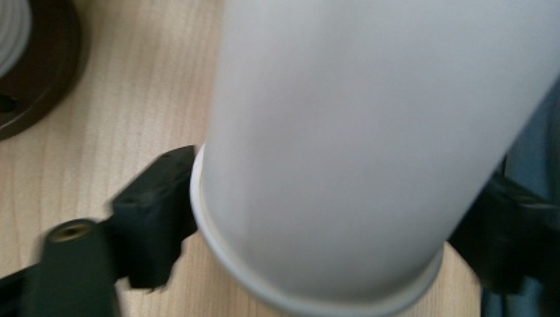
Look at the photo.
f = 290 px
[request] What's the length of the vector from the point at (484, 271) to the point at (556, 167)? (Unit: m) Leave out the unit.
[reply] 0.11
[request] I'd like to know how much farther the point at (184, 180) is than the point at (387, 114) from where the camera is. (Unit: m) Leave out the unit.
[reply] 0.04
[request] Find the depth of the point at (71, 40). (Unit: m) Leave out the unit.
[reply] 0.14
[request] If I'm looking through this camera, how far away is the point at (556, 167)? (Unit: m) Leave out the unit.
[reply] 0.14
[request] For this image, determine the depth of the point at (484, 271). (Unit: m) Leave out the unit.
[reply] 0.07
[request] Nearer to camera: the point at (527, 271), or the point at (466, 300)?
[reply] point at (527, 271)
